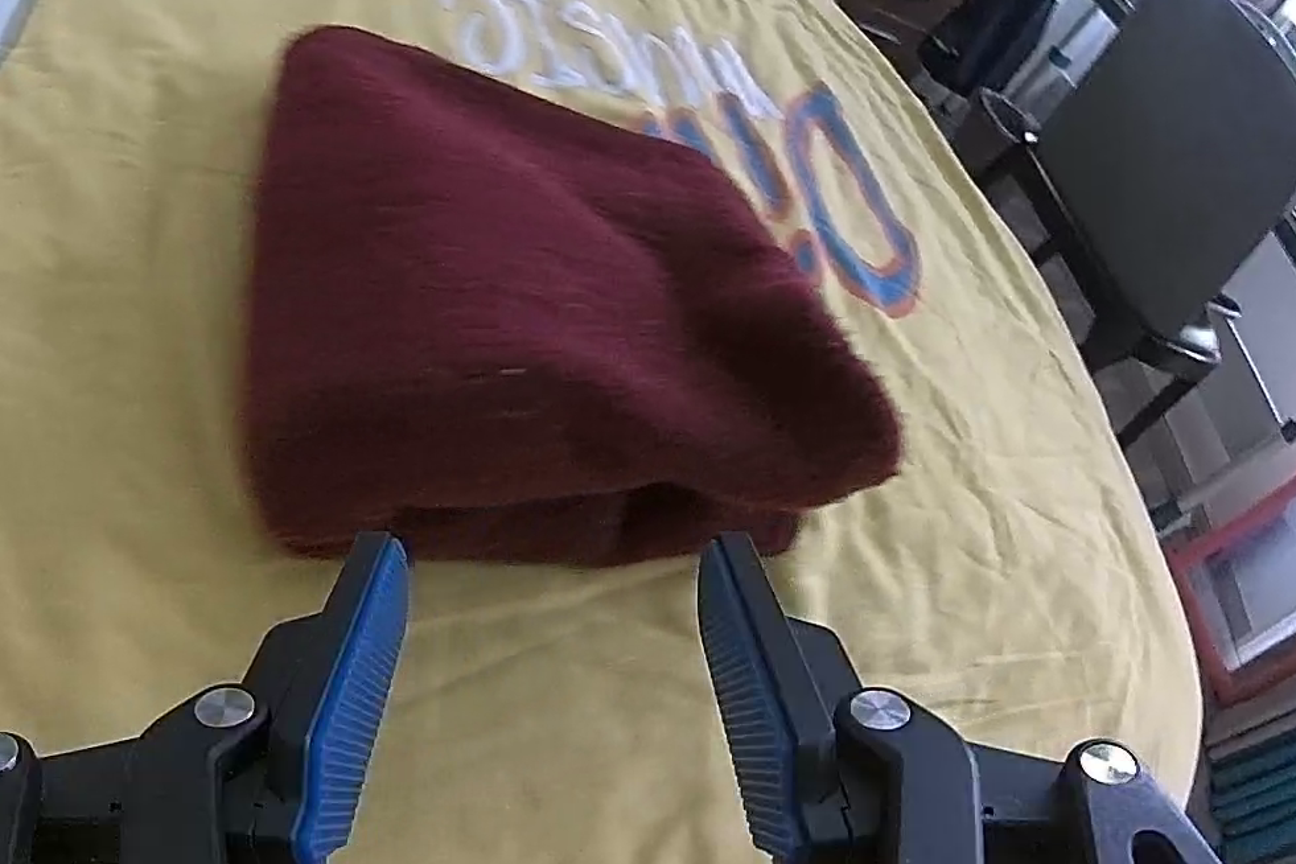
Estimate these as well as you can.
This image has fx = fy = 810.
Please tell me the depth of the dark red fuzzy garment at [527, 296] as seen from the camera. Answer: approx. 11.4 in
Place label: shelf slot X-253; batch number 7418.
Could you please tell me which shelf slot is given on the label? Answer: Shelf slot X-253
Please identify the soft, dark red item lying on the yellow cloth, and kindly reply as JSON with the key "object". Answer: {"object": "folded fabric item"}
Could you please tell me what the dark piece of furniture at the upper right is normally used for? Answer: It is normally used for sitting on.
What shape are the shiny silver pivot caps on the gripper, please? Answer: The silver pivot caps are round.
